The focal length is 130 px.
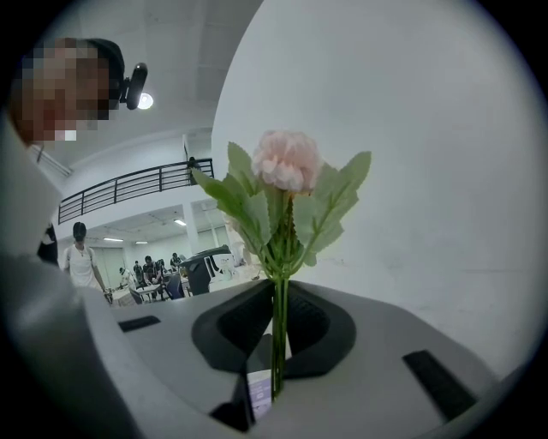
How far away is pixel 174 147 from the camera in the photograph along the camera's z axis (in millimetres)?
3609

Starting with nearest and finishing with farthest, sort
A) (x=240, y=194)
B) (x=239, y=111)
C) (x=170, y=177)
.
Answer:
(x=240, y=194)
(x=239, y=111)
(x=170, y=177)

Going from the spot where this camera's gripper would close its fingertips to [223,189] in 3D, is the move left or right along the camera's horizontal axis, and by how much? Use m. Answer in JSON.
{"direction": "left", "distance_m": 0.034}

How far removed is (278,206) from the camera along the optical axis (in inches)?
3.94

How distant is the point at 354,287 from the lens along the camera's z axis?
0.838 feet

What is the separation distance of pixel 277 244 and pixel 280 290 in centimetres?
3.8

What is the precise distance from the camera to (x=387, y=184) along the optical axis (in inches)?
6.70

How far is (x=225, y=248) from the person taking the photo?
1.81 meters

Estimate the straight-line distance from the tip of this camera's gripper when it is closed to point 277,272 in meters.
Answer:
0.01

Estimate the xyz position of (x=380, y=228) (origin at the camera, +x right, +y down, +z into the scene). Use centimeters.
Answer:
(18.7, 2.3, 19.3)

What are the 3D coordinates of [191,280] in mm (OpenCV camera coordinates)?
(-1147, 884, 1461)

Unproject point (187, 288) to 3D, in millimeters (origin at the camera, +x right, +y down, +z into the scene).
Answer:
(-2509, 2057, 2939)

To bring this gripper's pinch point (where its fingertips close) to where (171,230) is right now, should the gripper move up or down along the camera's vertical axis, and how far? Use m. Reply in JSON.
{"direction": "down", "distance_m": 0.550}

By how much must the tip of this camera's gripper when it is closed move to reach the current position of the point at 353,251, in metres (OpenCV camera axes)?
(0.176, 0.025, 0.145)

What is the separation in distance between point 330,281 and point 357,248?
14.2 centimetres

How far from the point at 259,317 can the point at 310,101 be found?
41.4 centimetres

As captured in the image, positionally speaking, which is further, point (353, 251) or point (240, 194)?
point (353, 251)

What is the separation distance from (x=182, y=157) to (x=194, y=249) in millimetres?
3186

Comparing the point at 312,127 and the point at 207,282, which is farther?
the point at 207,282

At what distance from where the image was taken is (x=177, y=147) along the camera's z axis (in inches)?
143.90

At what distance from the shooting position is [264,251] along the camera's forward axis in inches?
3.90

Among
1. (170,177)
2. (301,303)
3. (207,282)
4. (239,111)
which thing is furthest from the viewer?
(170,177)

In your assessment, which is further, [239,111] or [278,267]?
[239,111]

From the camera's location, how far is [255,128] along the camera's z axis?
0.56 meters

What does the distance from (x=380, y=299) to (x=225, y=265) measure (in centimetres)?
127.5

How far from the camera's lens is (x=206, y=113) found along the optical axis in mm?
3770

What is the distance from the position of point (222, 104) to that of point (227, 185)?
1.82 m
